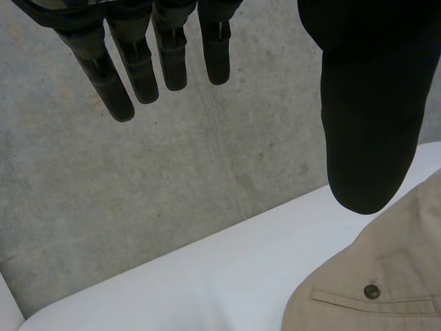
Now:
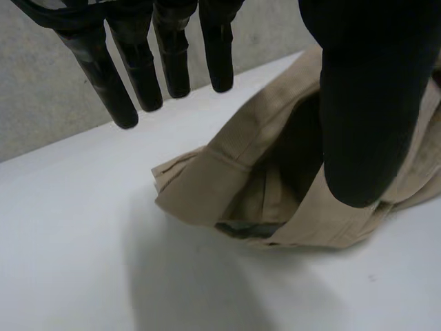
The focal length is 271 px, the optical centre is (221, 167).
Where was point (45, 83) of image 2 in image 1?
[127, 220]
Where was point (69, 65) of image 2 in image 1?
[147, 204]
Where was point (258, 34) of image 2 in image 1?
[308, 164]
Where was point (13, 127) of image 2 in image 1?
[96, 258]
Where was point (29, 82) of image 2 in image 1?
[114, 220]
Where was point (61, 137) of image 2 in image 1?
[133, 265]
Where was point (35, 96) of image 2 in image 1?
[117, 231]
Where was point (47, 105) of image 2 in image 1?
[126, 237]
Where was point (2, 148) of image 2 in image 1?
[84, 277]
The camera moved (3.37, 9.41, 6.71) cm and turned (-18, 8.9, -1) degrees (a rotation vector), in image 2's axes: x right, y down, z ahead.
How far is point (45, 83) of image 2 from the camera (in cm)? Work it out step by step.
Match in image 1: (127, 220)
Lens distortion: small
Corrected for the turn = (127, 220) rotated by (18, -8.9, 1) degrees = (78, 132)
Parallax in y = 132 - 83 = 49 px
Pixels from centre = 132 - 167 = -35 px
Depth = (focal length · move down - pixels from centre · move ahead) / parallax = (271 · 9.41 - (-35) · 6.71) / 49 = (2550.11 - (-234.85)) / 49 = 2784.96 / 49 = 56.8 cm
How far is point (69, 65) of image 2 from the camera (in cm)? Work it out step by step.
Match in image 1: (147, 204)
Lens distortion: small
Corrected for the turn = (147, 204) rotated by (18, -8.9, 1) degrees = (98, 116)
Parallax in y = 116 - 65 = 51 px
Pixels from centre = 116 - 167 = -51 px
Depth = (focal length · move down - pixels from centre · move ahead) / parallax = (271 · 9.41 - (-51) · 6.71) / 51 = (2550.11 - (-342.21)) / 51 = 2892.32 / 51 = 56.7 cm
